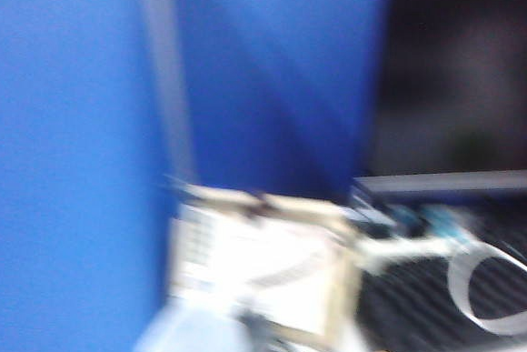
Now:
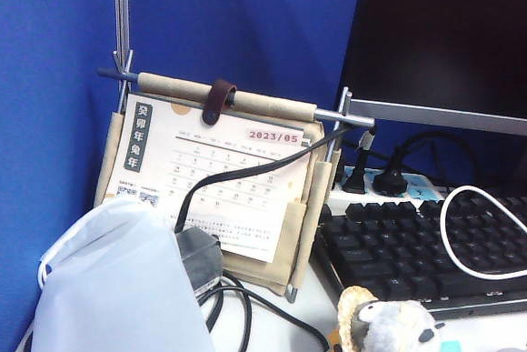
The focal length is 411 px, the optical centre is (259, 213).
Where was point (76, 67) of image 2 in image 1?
[150, 195]
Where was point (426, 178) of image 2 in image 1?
[457, 215]
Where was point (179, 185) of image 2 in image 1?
[237, 273]
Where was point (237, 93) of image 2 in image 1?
[275, 199]
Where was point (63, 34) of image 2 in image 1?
[139, 181]
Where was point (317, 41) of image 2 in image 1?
[343, 108]
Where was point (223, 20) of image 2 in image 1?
[258, 103]
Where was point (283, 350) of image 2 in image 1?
out of view
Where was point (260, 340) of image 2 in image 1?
out of view
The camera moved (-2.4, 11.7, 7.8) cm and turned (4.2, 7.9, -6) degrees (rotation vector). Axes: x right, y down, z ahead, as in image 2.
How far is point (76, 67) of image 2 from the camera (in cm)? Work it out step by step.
In image 1: (150, 195)
Lens distortion: small
With the camera's turn undone = (150, 195) rotated by (-4.2, -7.9, 6) degrees = (88, 210)
Parallax in y = 210 − 67 = 143 px
Pixels from centre = 210 − 213 = -3 px
Depth = (focal length × move down − pixels from centre × move ahead) / parallax = (411 × 11.7 − (-3) × 7.8) / 143 = (4808.7 − (-23.4)) / 143 = 4832.1 / 143 = 33.8 cm
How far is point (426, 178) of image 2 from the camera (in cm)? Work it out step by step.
In image 1: (457, 215)
Lens distortion: small
With the camera's turn undone = (457, 215) rotated by (-4.2, -7.9, 6) degrees = (389, 261)
Parallax in y = 261 − 178 = 83 px
Pixels from centre = 261 − 213 = 48 px
Depth = (focal length × move down − pixels from centre × move ahead) / parallax = (411 × 11.7 − 48 × 7.8) / 83 = (4808.7 − 374.4) / 83 = 4434.3 / 83 = 53.4 cm
